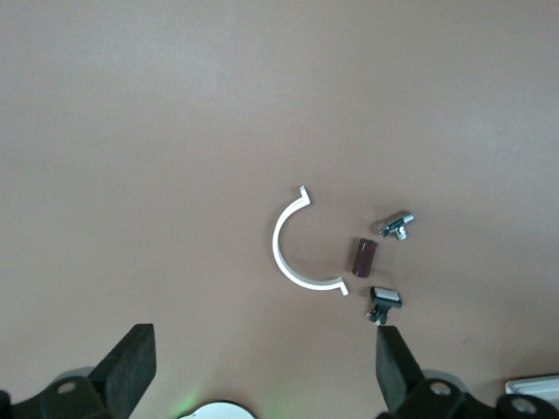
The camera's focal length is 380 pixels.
the point at (191,266) camera range = 672 mm
direct distance the point at (189,86)–the point at (191,266) = 306 mm
the point at (384,84) depth (from camera) = 588 mm
depth to the point at (355,75) = 587 mm
